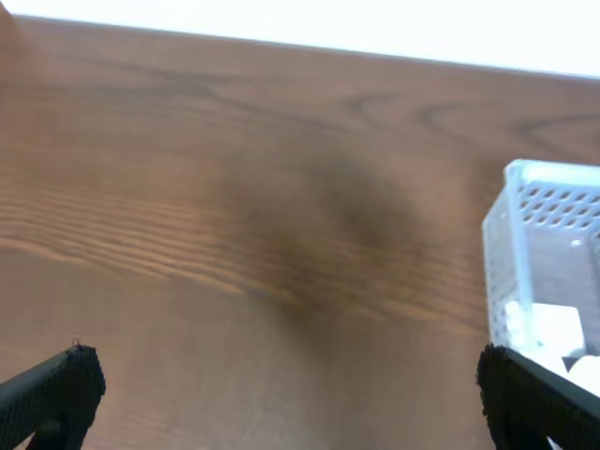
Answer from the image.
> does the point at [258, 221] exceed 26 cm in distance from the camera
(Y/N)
Y
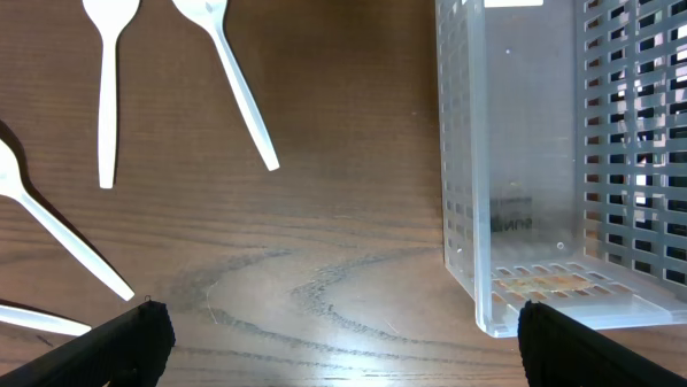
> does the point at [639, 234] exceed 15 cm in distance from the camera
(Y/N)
Y
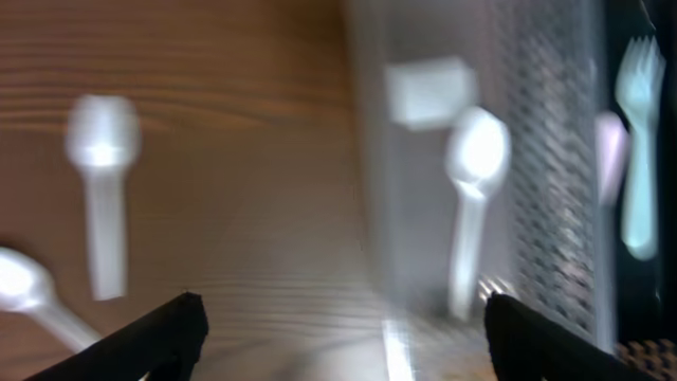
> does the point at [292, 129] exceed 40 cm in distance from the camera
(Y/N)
N
